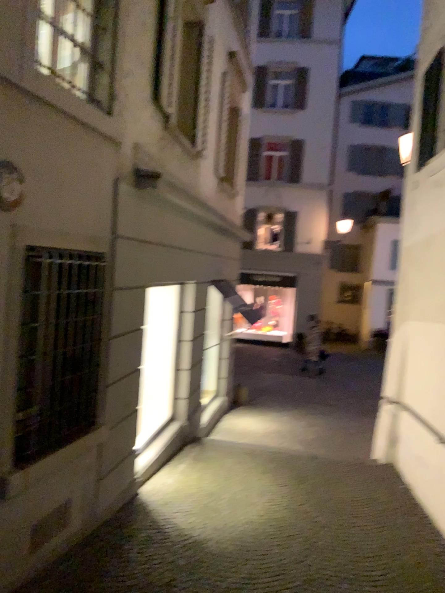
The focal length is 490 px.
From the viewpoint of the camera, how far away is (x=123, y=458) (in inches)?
187

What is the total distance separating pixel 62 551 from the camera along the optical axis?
373cm

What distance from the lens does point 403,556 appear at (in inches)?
164

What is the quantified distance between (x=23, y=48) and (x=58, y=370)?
2181mm

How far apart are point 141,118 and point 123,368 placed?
234cm

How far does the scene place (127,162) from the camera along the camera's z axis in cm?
432

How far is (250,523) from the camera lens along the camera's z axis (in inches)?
179

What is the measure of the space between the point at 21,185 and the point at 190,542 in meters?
3.11

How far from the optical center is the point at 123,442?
4754 mm

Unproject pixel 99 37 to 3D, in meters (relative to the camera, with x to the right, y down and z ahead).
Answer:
(-0.96, -1.99, 3.88)

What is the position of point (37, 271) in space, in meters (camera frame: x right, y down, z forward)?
(-1.16, -0.12, 3.10)

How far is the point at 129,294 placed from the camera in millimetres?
4668

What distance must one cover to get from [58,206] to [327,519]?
377 centimetres

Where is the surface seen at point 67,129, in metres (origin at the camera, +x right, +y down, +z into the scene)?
(-1.05, -1.10, 3.38)

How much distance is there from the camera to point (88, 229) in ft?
12.3

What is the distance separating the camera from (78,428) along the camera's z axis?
12.6 ft
